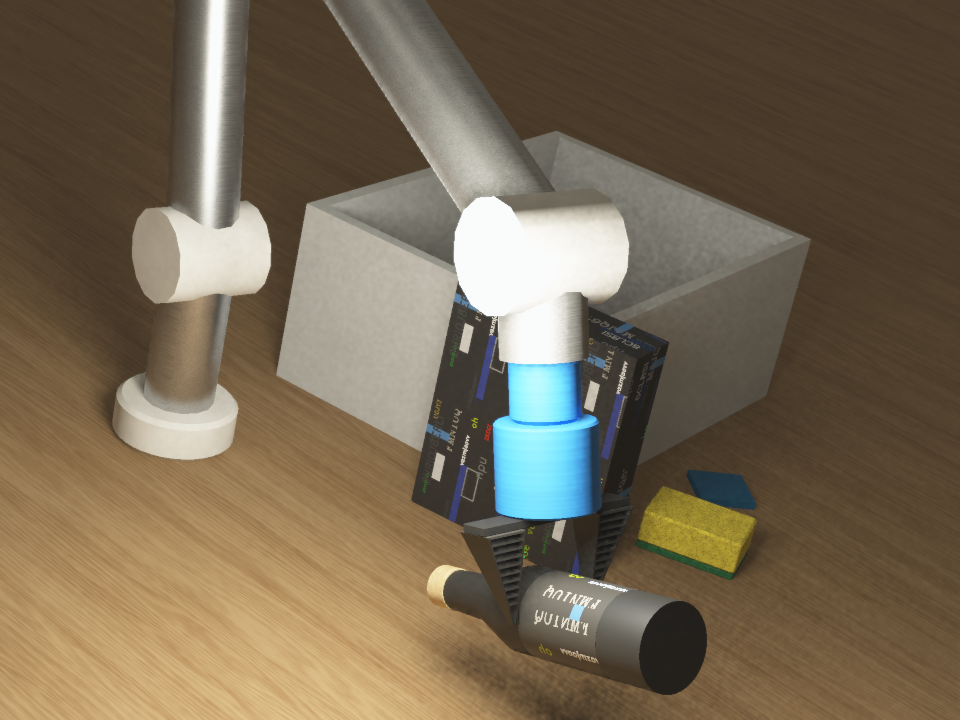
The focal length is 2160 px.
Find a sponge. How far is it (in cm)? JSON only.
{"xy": [696, 532], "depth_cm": 177.9}
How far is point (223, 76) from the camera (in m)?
1.683
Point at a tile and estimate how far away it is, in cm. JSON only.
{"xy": [721, 489], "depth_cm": 191.4}
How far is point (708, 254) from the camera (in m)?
2.115
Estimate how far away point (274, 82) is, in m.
2.683
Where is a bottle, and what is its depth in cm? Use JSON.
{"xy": [587, 625], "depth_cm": 137.2}
